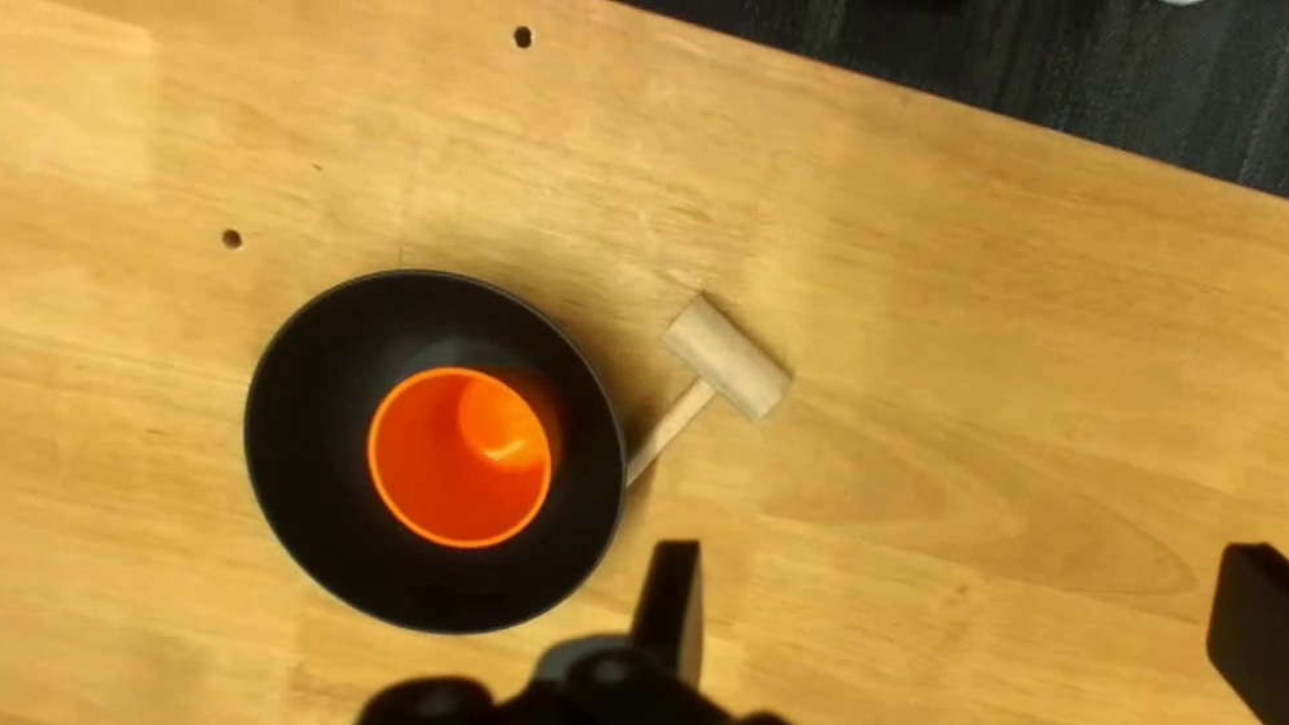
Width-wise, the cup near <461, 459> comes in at 8.6cm.
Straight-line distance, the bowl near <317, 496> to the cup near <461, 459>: 7.3cm.
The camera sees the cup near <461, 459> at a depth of 48.4cm.
